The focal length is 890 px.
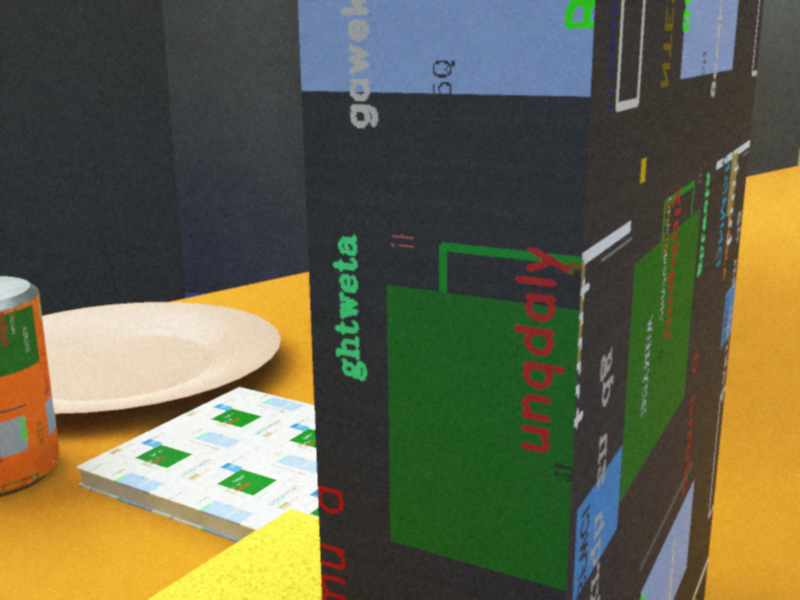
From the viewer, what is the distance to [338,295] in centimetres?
19.0

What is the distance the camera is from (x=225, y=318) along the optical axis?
0.756 m

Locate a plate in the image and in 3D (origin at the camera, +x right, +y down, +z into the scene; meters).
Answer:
(150,352), at (-0.198, 0.042, 0.705)

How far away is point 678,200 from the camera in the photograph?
0.762 feet

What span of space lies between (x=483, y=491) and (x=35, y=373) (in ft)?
1.235

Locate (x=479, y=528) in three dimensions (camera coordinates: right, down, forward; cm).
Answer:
(1.7, 4.8, 18.7)

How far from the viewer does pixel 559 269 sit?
16.4 cm

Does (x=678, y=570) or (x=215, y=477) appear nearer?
(x=678, y=570)

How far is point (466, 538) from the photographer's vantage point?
190 millimetres

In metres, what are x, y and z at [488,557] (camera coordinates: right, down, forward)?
(0.019, 0.055, 0.188)

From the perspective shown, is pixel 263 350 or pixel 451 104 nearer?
pixel 451 104

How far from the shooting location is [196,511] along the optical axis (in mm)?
455

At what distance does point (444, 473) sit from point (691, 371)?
0.424 feet

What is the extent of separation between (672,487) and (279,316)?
1.850 feet

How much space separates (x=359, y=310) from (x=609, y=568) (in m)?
0.090

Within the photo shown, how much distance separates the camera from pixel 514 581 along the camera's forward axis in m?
0.187

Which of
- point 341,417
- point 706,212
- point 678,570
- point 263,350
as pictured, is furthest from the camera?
point 263,350

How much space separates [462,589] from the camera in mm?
194
